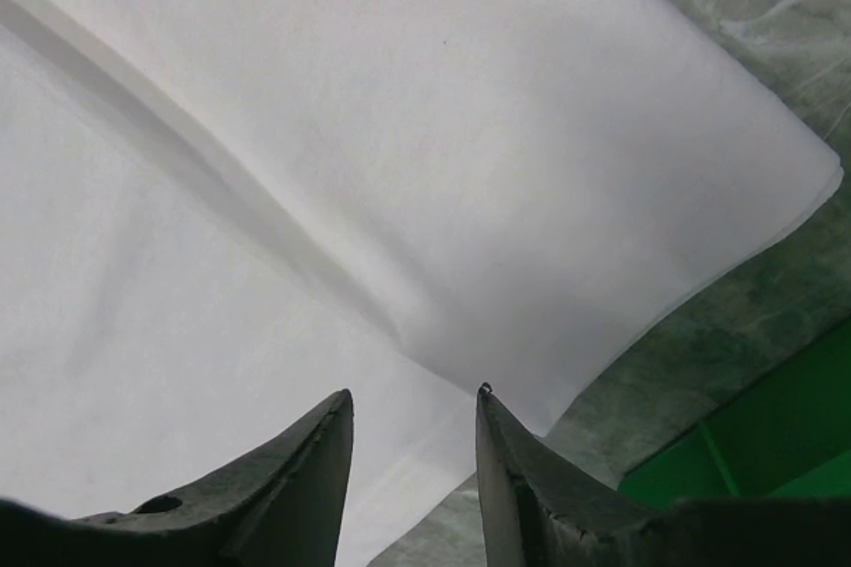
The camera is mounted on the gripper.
**Question:** How far is the cloth at pixel (249,208) from the end of the gripper fingers?
**Answer:** Approximately 77 millimeters.

